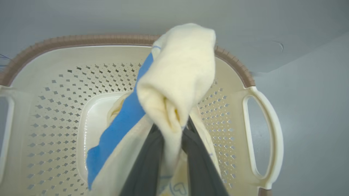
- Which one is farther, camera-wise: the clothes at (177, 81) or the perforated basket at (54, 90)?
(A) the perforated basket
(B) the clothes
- A
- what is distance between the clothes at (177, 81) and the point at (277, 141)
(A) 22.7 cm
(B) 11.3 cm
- B
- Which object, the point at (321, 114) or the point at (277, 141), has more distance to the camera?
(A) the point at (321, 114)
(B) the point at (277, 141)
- A
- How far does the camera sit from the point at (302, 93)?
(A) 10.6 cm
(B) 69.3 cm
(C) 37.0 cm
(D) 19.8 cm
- C
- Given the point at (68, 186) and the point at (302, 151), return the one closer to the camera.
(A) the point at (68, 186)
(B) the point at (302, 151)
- A
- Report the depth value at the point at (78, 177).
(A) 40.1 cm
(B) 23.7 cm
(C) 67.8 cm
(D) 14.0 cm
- B
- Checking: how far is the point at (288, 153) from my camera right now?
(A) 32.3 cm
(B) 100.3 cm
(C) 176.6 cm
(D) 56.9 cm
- A
